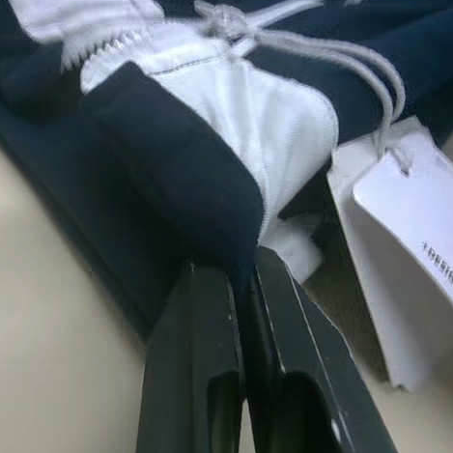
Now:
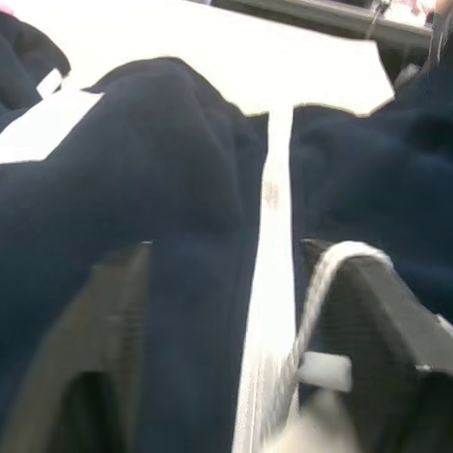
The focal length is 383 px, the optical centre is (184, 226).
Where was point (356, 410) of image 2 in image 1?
on the gripper
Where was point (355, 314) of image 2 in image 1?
on the gripper
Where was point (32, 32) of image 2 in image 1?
out of view
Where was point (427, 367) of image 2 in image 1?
on the gripper
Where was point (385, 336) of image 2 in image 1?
on the gripper
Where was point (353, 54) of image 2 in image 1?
out of view
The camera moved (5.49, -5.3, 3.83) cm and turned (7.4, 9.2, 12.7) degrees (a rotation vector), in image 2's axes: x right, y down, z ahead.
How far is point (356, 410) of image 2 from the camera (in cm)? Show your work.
Match in image 1: it moves with the camera, so can't triangulate
Estimated depth ~ 7.2 cm
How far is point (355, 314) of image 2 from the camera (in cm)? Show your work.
Match in image 1: it moves with the camera, so can't triangulate
Estimated depth ~ 7.3 cm
